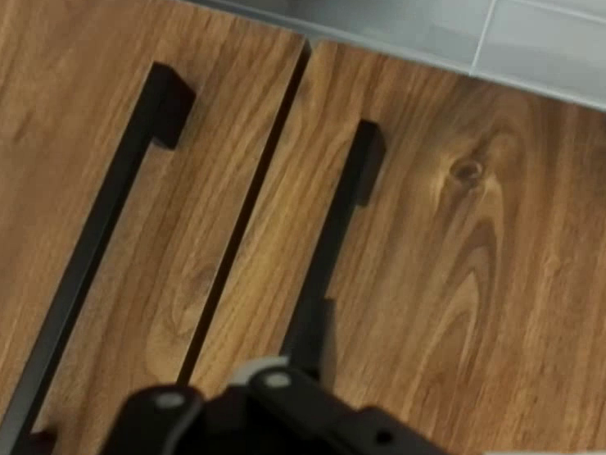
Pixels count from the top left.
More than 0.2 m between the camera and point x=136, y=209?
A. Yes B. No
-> A.
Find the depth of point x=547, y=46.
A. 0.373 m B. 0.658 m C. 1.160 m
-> B.
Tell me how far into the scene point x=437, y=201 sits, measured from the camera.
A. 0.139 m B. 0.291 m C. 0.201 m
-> B.
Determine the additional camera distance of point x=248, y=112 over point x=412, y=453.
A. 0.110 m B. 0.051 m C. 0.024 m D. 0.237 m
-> D.
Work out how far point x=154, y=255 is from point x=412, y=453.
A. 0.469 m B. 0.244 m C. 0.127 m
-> B.
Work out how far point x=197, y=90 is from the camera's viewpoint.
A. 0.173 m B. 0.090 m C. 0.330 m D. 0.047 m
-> C.
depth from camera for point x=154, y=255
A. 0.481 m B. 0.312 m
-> B.
